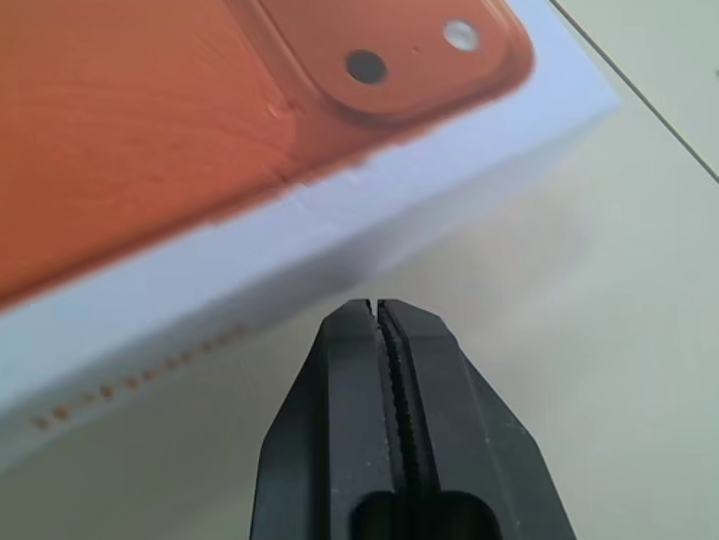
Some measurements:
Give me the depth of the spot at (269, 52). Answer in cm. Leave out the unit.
8.9

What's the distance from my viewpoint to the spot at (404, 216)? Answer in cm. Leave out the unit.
8.5

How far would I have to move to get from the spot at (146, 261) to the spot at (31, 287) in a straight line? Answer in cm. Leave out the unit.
1.4

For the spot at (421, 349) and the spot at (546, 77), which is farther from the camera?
spot at (546, 77)

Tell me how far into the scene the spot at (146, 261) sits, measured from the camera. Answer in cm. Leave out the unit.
7.3

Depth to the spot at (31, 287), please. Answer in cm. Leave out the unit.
6.8

